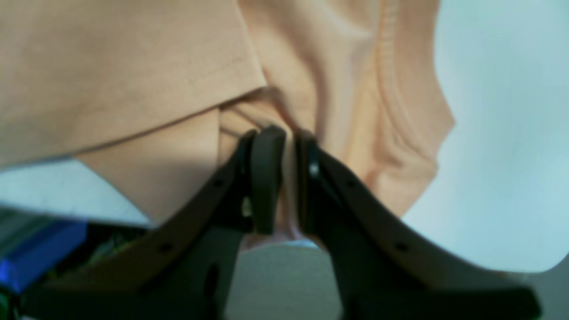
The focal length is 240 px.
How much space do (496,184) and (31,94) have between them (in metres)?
0.27

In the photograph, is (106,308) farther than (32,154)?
No

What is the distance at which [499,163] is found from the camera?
15.6 centimetres

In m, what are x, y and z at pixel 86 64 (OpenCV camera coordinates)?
(-0.091, -0.044, 0.111)

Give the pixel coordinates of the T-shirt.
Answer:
(110, 66)

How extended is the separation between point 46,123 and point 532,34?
0.851ft

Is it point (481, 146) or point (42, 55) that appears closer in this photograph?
point (42, 55)

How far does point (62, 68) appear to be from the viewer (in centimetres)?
11.2

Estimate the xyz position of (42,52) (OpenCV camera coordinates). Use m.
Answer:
(-0.111, -0.050, 0.110)

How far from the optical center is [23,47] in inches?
4.26

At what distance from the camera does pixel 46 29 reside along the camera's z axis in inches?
4.27

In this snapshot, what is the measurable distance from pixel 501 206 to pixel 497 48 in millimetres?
104

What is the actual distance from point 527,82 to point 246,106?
0.17 meters

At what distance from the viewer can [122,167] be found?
116 mm

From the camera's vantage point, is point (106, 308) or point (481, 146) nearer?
point (106, 308)

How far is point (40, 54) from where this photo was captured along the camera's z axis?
11.0cm

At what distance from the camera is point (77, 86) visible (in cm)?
11.0

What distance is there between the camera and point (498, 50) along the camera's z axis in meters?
0.14
